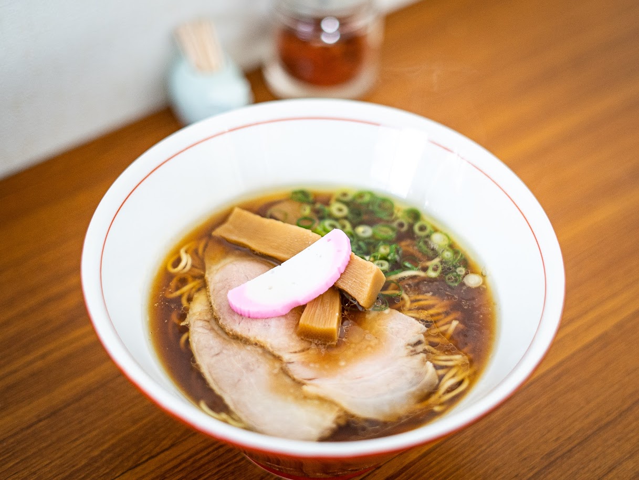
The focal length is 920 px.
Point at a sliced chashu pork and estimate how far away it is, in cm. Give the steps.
Position in the image: (343, 368)
Endpoints: (207, 282), (426, 394)
Size in pixels = √((426 - 207)² + (394 - 282)²) = 246 px
Real size ≈ 10.5 cm
Distance = focal length · real size / size in pixels = 920 · 10.5 / 246 = 39.3 cm
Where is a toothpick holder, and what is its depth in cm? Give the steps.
Position in the image: (206, 90)
Endpoints: (168, 92), (250, 88)
Size in pixels = √((250 - 168)² + (92 - 88)²) = 82 px
Real size ≈ 4.6 cm
Distance = focal length · real size / size in pixels = 920 · 4.6 / 82 = 51.6 cm
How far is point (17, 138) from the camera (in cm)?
50.1
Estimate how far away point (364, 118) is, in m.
0.448
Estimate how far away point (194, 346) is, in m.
0.397
